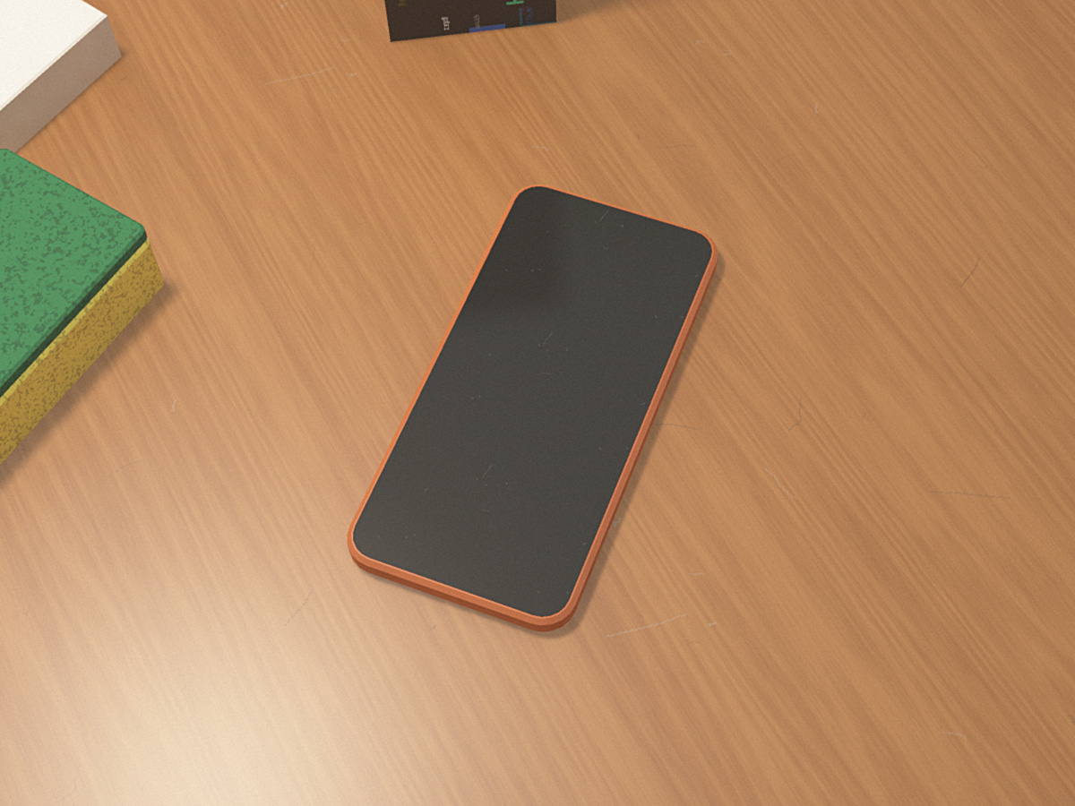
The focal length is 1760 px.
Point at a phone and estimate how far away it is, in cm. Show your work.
Location: (535, 408)
Opposite edges: (432, 360), (643, 446)
Span in pixels = sqrt((643 - 432)^2 + (446 - 360)^2) = 228 px
Actual span: about 7.4 cm
Depth = focal length * actual span / span in pixels = 1760 * 7.4 / 228 = 57.1 cm
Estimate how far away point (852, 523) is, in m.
0.542
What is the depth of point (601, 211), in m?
0.594
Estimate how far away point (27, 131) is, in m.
0.623
